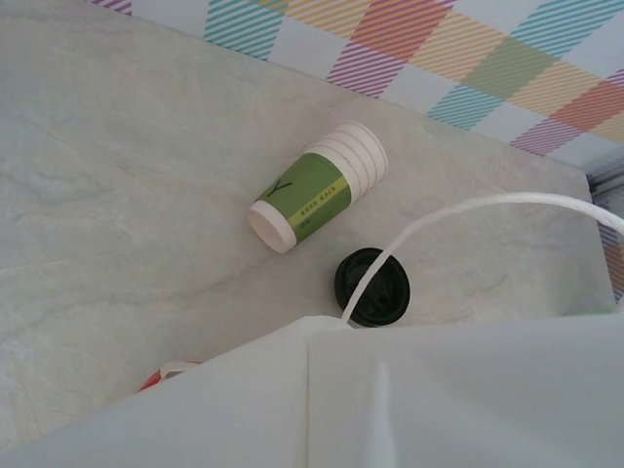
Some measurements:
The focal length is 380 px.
What depth would a depth sensor at the camera report for point [357, 219]?
a. 49.8 centimetres
b. 71.1 centimetres

a.

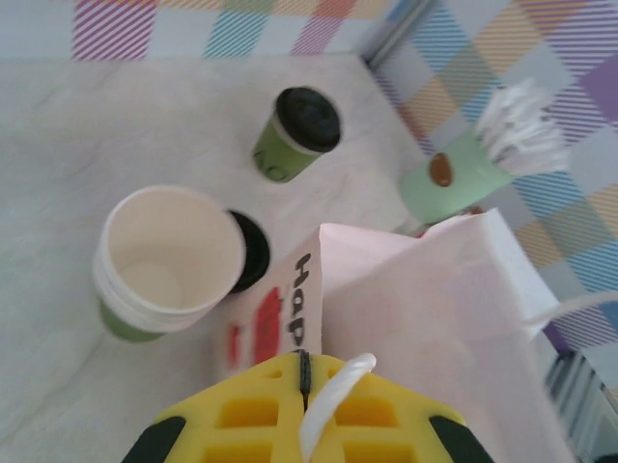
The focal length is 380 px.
What depth would a depth sensor at the camera report for point [238, 111]?
a. 27.6 centimetres
b. 54.2 centimetres

b.

